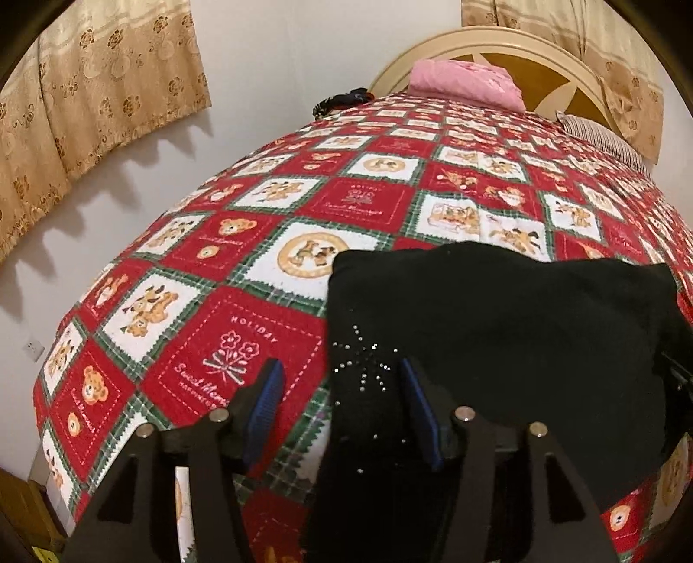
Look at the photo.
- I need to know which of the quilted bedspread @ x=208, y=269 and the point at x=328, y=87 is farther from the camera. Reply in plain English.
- The point at x=328, y=87 is further.
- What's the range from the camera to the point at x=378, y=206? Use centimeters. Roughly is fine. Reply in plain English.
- Maybe 24 centimeters.
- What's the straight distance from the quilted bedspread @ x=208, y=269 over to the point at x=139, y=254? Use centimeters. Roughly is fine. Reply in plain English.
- About 13 centimeters, straight-line.
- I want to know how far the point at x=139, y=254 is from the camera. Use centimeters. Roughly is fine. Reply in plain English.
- Roughly 24 centimeters.
